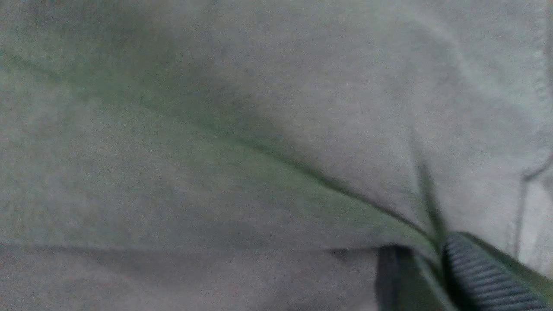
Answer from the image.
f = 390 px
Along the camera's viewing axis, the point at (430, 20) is 12 cm out.
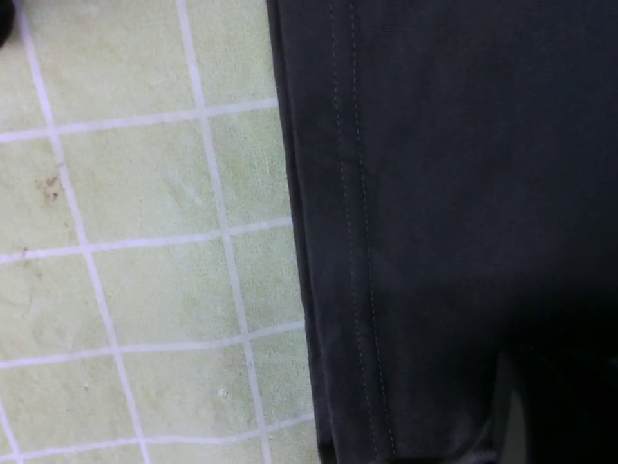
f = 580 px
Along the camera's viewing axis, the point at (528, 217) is 19 cm out.
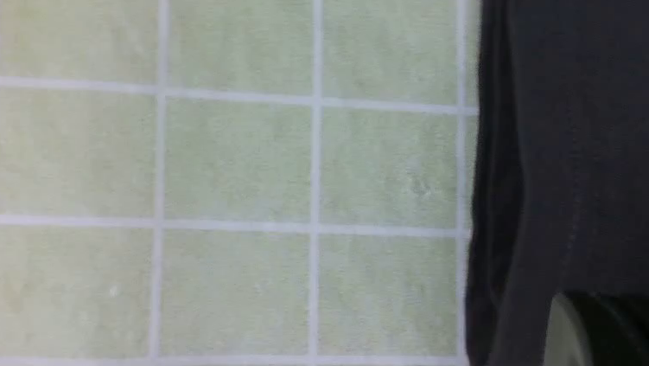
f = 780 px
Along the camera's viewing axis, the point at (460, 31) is 25 cm out.
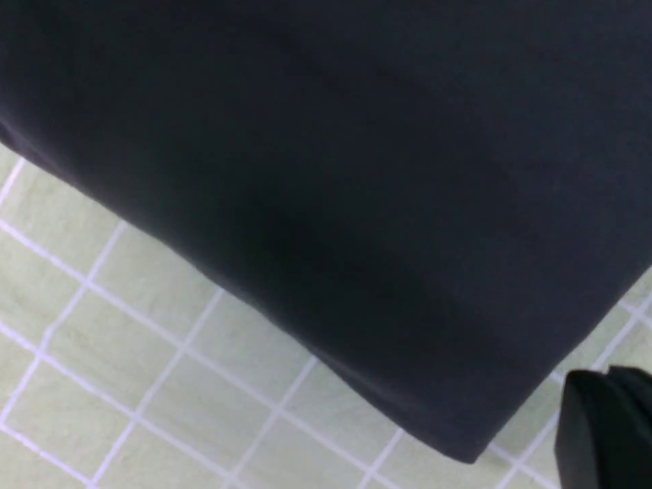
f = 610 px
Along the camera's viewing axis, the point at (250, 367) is 25 cm out.
